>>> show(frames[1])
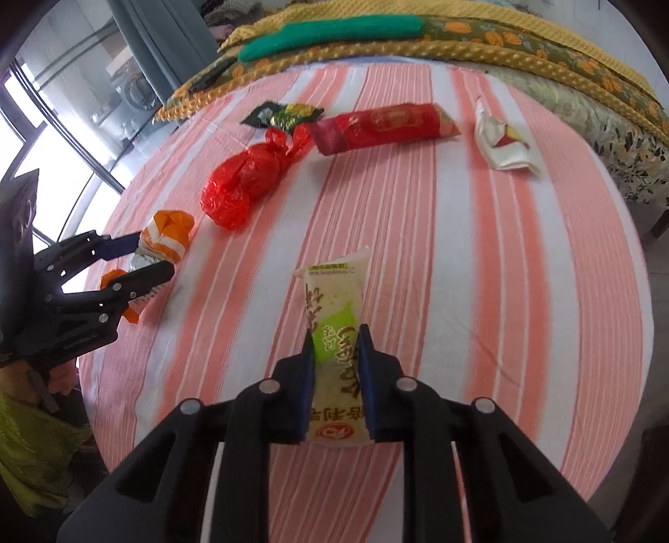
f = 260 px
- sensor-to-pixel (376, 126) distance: 16.4 centimetres.
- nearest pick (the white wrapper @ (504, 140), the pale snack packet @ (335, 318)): The pale snack packet.
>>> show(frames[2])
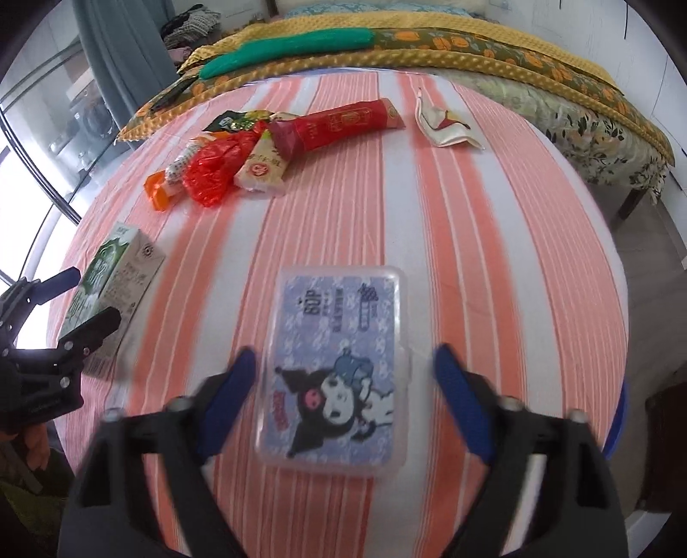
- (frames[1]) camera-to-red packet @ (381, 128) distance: 16.5 centimetres.
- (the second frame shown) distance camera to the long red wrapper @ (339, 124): 19.5 centimetres.
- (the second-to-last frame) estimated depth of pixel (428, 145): 18.8 centimetres.
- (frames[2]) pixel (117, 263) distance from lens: 13.4 centimetres.
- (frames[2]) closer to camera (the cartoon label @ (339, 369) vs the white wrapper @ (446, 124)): The cartoon label.
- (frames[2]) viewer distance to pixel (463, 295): 14.0 centimetres.
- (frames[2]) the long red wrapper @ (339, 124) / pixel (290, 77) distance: 25.5 centimetres.
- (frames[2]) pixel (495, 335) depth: 12.7 centimetres.
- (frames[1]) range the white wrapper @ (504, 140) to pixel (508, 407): 20.4 centimetres.
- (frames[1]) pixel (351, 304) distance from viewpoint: 11.8 centimetres.
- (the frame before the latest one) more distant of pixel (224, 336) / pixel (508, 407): Pixel (224, 336).
